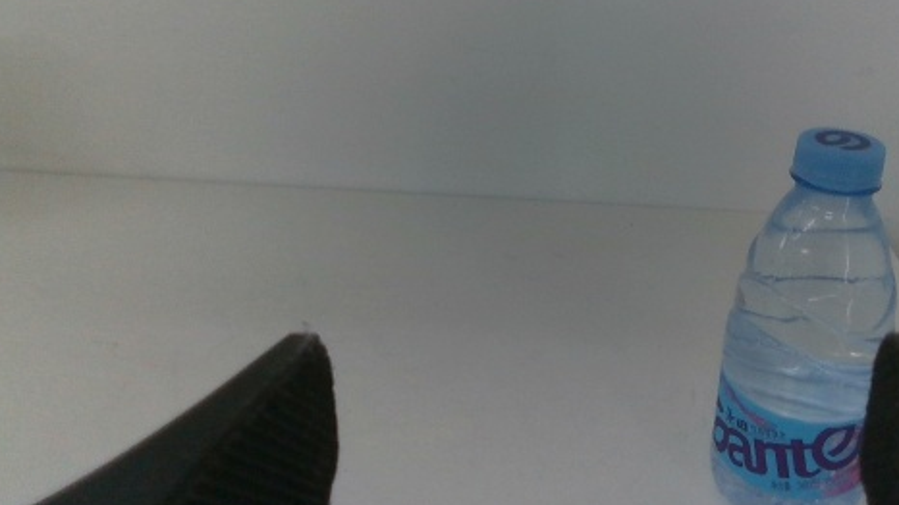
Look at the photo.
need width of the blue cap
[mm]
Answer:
around 30 mm
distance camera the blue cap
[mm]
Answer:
around 309 mm
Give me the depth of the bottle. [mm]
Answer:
around 325 mm
